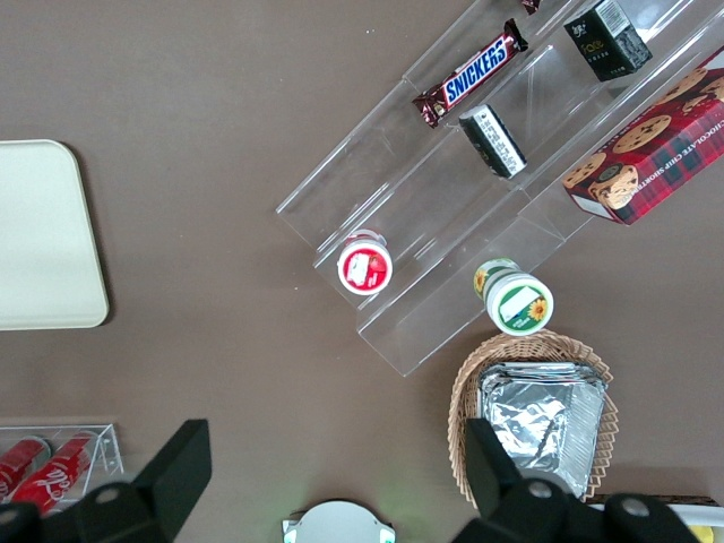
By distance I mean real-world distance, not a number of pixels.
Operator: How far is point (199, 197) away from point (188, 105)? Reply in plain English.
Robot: Between point (199, 197) and point (188, 105), the distance is 11.2 cm.
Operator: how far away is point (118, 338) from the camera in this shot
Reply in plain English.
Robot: Measured from the camera, point (118, 338) is 64.2 cm away.
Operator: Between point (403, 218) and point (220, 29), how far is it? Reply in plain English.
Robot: Point (220, 29) and point (403, 218) are 31.2 cm apart.
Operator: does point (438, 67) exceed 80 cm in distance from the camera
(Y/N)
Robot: N.
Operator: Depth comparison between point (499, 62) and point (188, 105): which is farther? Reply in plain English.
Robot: Of point (499, 62) and point (188, 105), the more distant from the viewpoint is point (188, 105).
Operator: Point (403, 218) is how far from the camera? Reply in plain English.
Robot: The distance between the lens and point (403, 218) is 59.2 cm.
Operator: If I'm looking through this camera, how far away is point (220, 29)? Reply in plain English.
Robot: The camera sees point (220, 29) at a depth of 52.7 cm.
